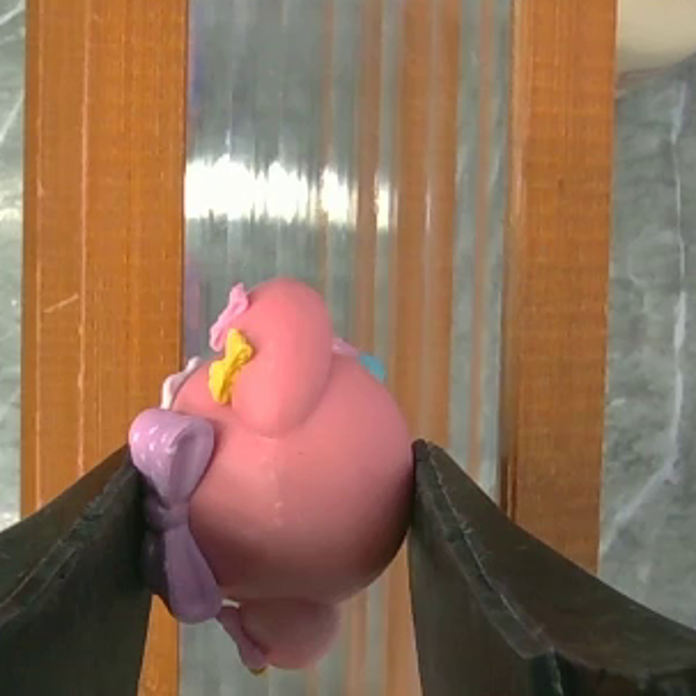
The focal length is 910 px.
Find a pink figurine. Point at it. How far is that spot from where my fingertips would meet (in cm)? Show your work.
Where the fingertips would meet: pixel (281, 464), depth: about 14.9 cm
Pink figurine: pixel (274, 453), depth: about 12.8 cm
Forward = object depth - fingertip depth = 12.8 - 14.9 = -2.1 cm
Right of the fingertips: about 0.0 cm
Down from the fingertips: about -0.4 cm
Distance = sqrt(forward^2 + right^2 + down^2) = sqrt((-2.1)^2 + 0.0^2 + (-0.4)^2) = 2.1 cm
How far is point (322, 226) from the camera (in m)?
0.433
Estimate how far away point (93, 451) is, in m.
0.174
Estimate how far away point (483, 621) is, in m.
0.077
